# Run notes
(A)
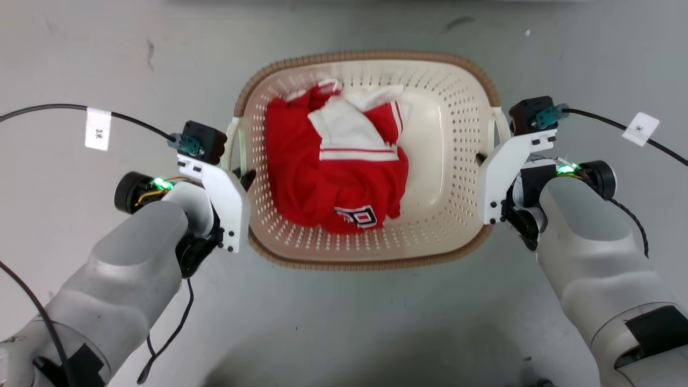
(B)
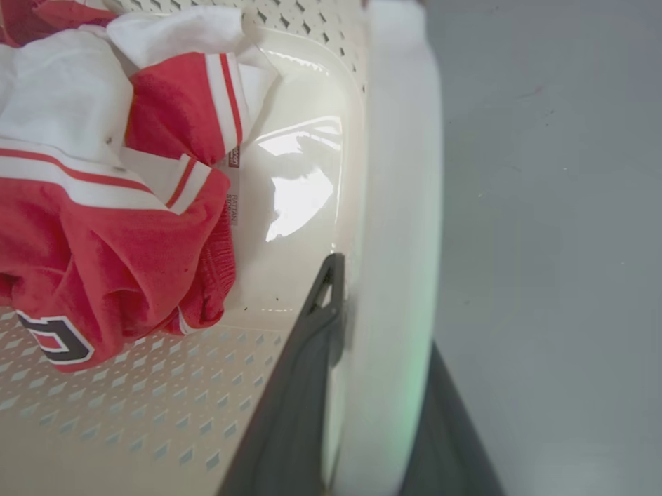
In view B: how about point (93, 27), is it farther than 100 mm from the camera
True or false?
True.
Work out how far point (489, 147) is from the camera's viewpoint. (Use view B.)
Around 208 mm.
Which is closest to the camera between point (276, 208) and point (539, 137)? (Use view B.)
Point (539, 137).
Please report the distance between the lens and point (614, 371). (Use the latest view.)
Around 228 mm.
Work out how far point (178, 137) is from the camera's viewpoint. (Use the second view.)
Around 221 mm.
